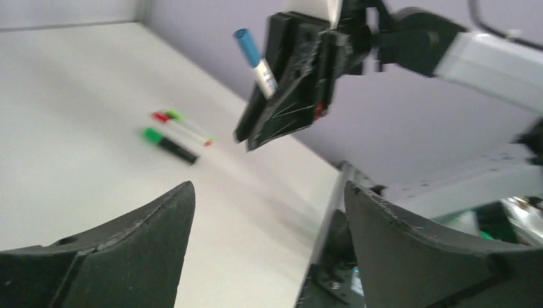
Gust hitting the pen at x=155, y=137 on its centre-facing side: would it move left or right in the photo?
left
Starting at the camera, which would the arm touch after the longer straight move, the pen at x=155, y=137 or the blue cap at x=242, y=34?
the pen
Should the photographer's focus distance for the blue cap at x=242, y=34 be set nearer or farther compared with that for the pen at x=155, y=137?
nearer
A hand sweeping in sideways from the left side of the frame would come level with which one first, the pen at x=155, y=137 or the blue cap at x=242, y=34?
the pen
